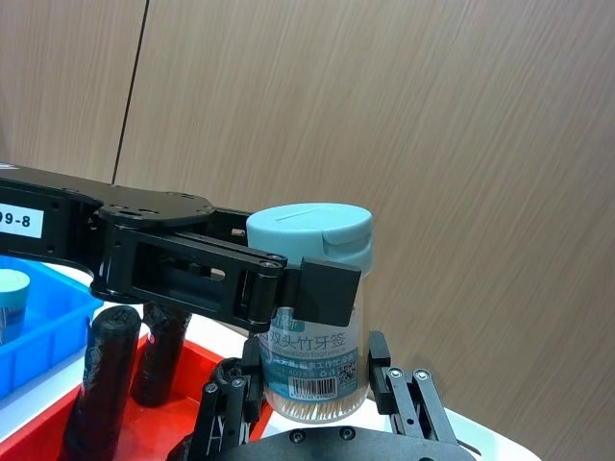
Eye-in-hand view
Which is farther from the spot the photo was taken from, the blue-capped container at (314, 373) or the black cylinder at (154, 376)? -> black cylinder
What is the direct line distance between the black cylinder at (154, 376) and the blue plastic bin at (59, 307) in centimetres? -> 18.1
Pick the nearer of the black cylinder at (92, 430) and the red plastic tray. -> black cylinder
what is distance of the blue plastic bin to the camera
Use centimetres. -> 49.9
